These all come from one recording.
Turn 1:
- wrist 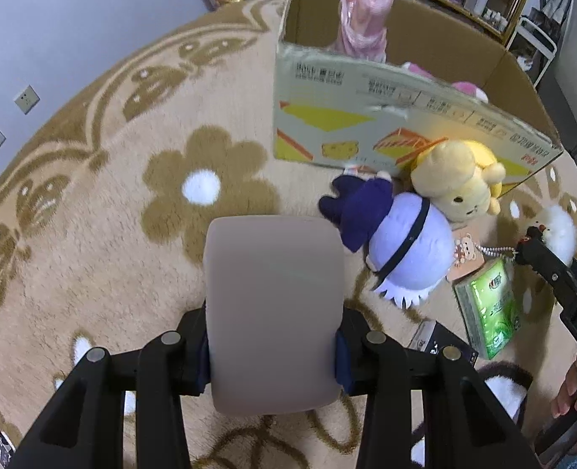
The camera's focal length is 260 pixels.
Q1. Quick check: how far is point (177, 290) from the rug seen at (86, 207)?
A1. About 12.0 centimetres

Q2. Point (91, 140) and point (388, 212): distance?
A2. About 30.6 centimetres

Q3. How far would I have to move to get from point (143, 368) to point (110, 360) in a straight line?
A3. About 1.7 centimetres

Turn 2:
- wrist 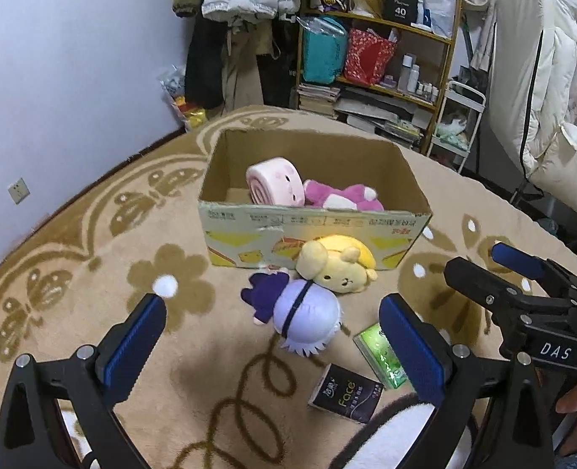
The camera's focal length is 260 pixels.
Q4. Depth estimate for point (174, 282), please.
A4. About 29.1 centimetres

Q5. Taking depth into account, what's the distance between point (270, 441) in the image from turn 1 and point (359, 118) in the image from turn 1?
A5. About 22.7 centimetres

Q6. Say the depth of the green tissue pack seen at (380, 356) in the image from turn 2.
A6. About 23.6 centimetres

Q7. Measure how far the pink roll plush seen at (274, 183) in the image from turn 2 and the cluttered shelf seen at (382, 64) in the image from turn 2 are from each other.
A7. About 101.5 centimetres

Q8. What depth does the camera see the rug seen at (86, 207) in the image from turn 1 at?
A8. About 18.0 centimetres

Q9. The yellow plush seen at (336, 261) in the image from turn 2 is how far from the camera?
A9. About 24.2 centimetres

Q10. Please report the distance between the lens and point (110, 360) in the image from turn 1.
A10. About 6.4 centimetres

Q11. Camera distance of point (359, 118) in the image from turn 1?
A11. About 14.9 centimetres

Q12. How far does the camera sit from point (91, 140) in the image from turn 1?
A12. About 21.7 centimetres

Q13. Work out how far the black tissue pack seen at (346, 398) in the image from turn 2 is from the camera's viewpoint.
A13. About 21.1 centimetres

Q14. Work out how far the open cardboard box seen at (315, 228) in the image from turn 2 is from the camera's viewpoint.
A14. About 25.8 centimetres

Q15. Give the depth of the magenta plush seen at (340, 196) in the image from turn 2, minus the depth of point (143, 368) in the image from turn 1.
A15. 27.8 centimetres

